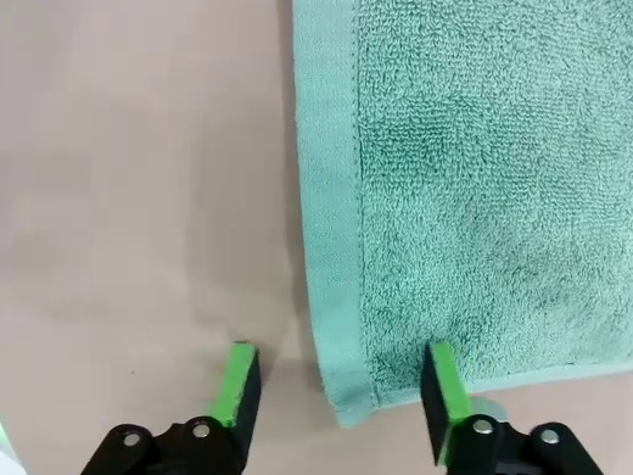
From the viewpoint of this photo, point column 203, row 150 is 124 millimetres away.
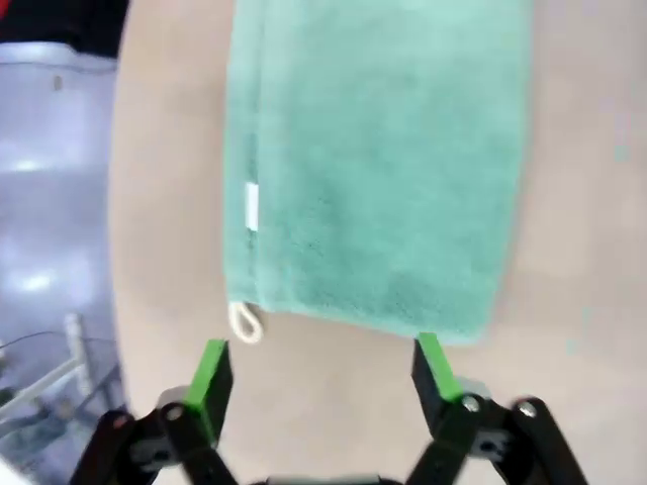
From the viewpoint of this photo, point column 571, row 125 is 181 millimetres away.
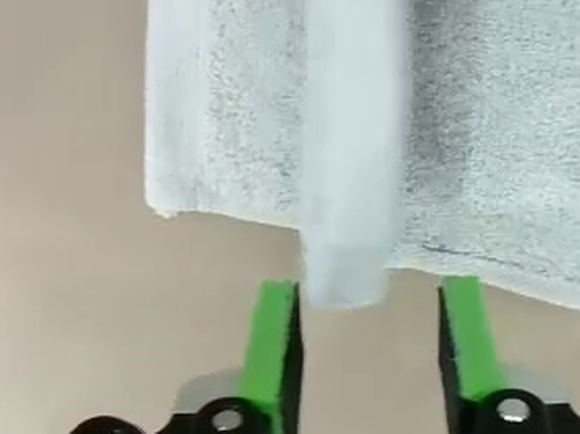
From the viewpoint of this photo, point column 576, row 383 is 204 millimetres away.
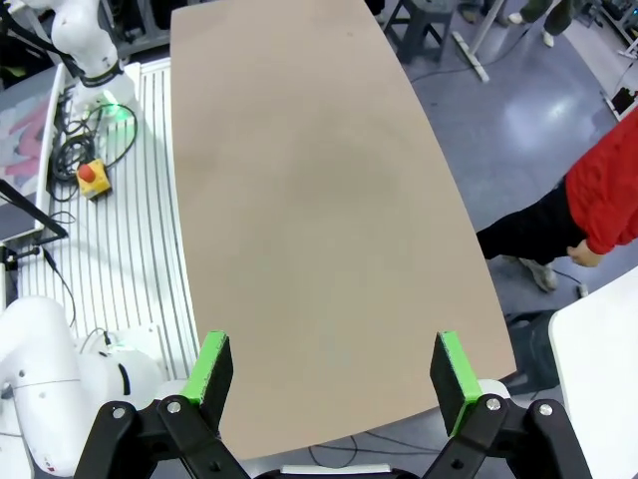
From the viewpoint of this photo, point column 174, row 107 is 762 millimetres away.
